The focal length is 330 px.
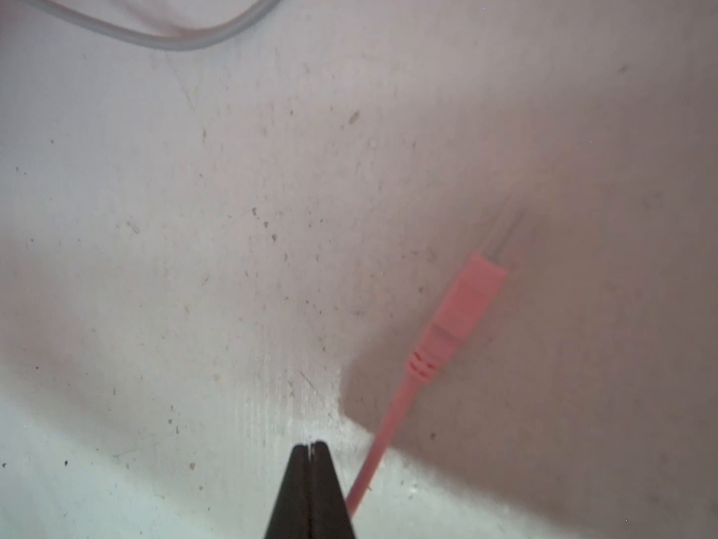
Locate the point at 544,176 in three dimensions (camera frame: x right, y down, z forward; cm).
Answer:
(4.3, -2.1, 8.6)

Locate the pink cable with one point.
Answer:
(373, 458)

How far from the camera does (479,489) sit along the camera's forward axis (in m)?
0.101

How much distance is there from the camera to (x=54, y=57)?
0.434 ft

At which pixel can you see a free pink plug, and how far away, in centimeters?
(466, 310), 9.5 centimeters

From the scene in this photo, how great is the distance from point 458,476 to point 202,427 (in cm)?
9.8

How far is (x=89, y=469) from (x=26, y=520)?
10.5 centimetres

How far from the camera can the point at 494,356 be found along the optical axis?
0.095 metres

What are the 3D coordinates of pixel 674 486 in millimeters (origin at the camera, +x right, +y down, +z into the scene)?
(71, 46, 88)

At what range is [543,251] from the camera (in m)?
0.089

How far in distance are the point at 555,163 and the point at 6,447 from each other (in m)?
0.335

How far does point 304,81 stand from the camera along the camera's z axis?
0.100 meters

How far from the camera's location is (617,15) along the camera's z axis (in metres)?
0.079

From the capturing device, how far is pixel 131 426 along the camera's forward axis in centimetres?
14.6

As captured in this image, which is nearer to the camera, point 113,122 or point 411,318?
point 411,318

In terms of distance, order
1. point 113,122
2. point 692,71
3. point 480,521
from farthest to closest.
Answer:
point 113,122 > point 480,521 > point 692,71

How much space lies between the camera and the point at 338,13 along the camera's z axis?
9.4 cm

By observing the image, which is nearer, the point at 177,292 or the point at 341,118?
the point at 341,118

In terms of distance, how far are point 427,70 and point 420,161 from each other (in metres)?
0.022
